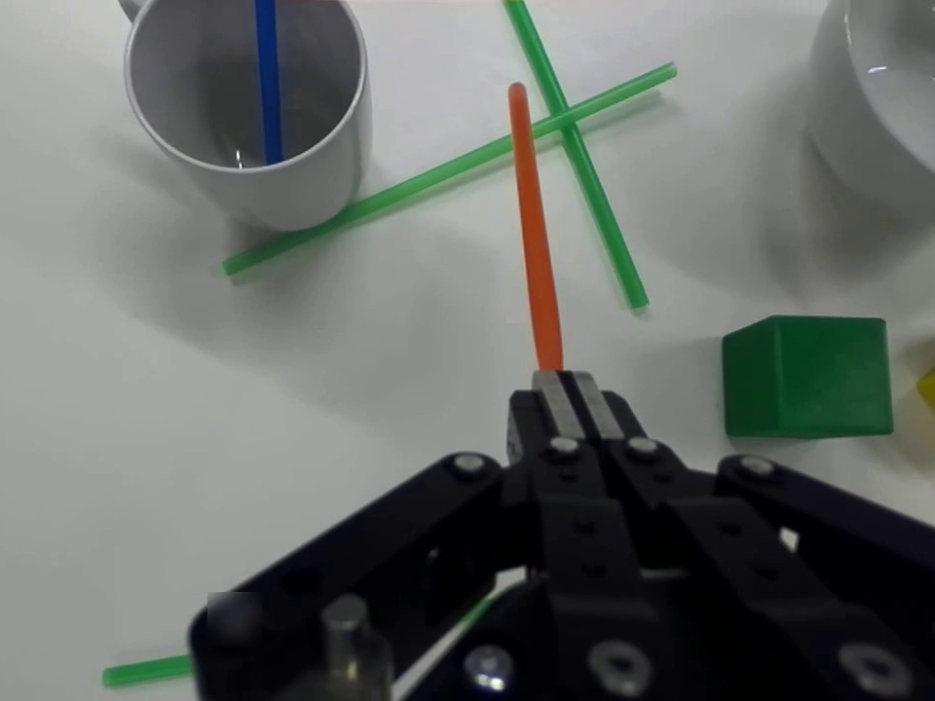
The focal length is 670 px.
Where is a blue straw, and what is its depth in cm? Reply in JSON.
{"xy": [261, 30], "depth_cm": 27.0}
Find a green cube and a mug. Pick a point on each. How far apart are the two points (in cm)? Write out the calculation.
Green cube: pixel (806, 373), depth ~ 27.9 cm
Mug: pixel (192, 55), depth ~ 29.0 cm
Difference in the image plane ~ 29.5 cm
Depth difference = 29.0 - 27.9 = 1.1 cm
Straight-line distance = sqrt(difference in the image plane**2 + depth difference**2) = sqrt(29.5**2 + 1.1**2) = 29.5 cm
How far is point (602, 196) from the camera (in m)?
0.341
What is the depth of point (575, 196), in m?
0.344
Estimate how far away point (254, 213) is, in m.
0.290
